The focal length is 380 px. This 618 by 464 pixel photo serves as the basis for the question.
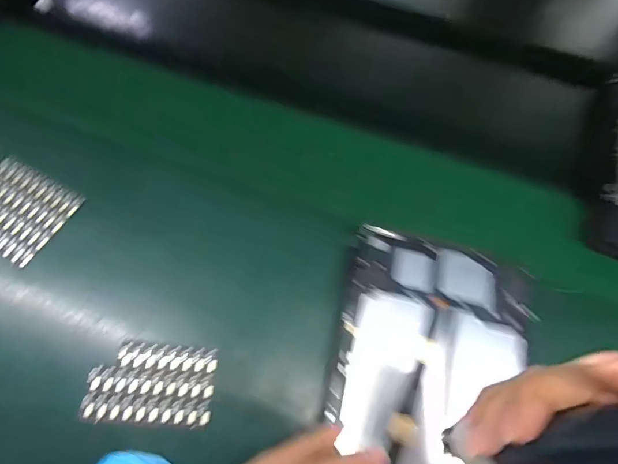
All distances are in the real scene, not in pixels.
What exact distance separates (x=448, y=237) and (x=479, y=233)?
3.6 centimetres

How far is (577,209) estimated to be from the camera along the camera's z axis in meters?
0.434

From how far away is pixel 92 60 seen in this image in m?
0.712

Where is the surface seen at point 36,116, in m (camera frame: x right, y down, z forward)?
(-0.516, -0.218, 0.699)

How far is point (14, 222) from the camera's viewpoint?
34.8 cm

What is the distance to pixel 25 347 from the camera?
295mm

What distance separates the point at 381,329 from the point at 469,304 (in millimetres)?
81

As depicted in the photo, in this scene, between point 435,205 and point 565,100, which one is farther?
point 565,100

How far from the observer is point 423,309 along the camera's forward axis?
0.326 metres

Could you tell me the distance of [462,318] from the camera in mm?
325

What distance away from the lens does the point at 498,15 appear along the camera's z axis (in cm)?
104.5

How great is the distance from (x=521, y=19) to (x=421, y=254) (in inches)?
38.72

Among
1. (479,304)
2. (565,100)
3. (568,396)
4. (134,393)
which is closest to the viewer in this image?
(568,396)

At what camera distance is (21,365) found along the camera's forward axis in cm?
29.1

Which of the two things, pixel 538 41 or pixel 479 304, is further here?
pixel 538 41

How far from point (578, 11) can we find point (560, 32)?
50mm

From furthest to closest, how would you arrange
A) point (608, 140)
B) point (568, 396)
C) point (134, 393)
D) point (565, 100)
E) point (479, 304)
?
point (565, 100) > point (608, 140) > point (479, 304) > point (134, 393) > point (568, 396)

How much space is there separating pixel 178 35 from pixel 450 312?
2.846ft

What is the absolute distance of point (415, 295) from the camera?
331 mm

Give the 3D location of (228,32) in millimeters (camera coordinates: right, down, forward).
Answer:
(-200, -490, 949)

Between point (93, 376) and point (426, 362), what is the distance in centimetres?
27.0

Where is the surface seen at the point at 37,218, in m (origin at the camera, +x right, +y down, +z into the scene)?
(-0.260, -0.013, 0.349)
